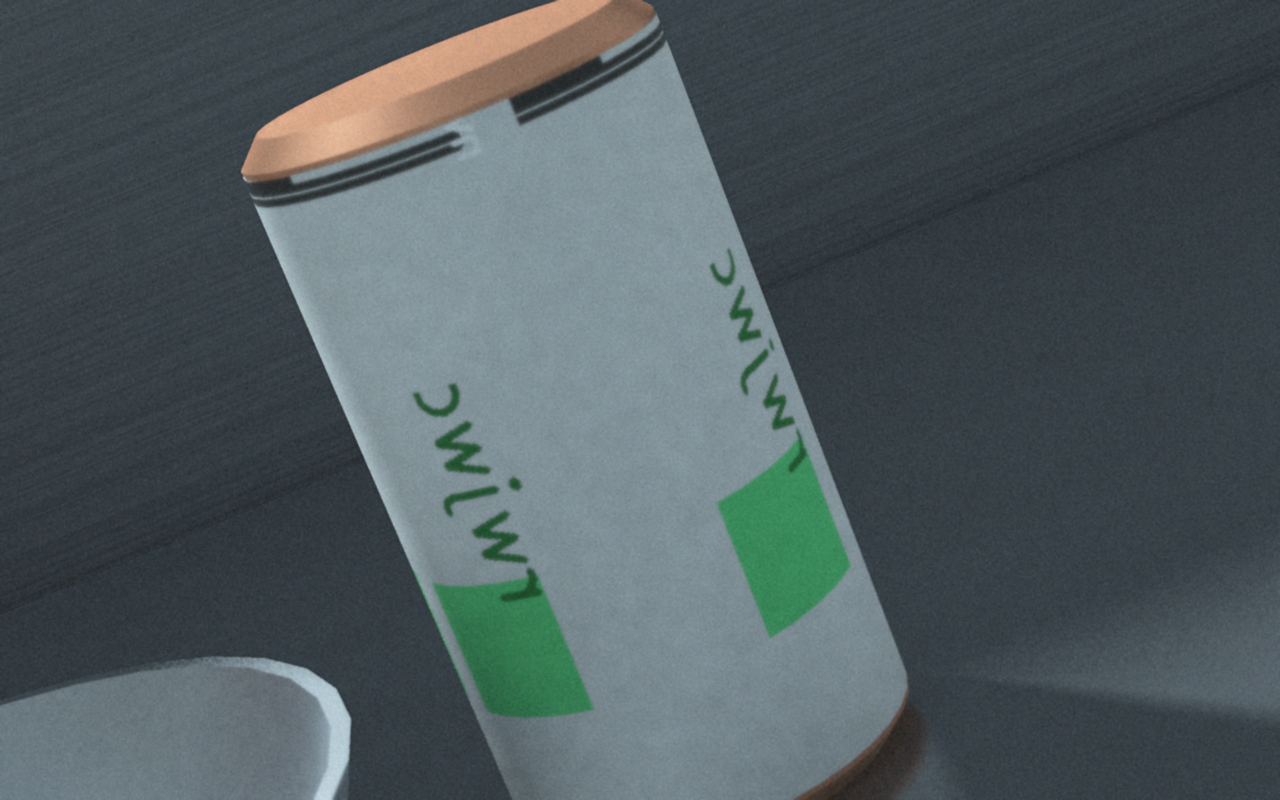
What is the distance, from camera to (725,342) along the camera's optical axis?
0.351 meters

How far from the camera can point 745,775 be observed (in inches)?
14.00

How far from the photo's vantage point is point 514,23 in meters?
0.371

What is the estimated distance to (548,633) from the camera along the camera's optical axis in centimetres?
35.2

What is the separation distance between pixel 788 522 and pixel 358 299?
0.234 ft

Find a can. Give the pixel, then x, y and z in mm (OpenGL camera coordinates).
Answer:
[582,414], at (-8, -2, -340)

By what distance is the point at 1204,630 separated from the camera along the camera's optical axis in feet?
1.220

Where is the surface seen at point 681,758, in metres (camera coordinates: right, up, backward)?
(0.006, -0.053, -0.354)

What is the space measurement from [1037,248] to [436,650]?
8.11 inches

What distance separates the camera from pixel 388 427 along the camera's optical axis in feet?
1.152

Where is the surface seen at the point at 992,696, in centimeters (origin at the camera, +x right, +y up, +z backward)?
(5.5, -4.6, -37.8)

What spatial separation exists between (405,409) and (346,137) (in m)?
0.040

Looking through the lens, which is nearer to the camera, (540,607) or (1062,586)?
(540,607)

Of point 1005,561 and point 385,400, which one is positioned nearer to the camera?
point 385,400

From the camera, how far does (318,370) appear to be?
2.226 ft

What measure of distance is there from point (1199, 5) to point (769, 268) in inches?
5.79

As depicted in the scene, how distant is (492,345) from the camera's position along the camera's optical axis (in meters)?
0.338

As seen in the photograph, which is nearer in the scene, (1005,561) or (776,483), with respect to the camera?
(776,483)
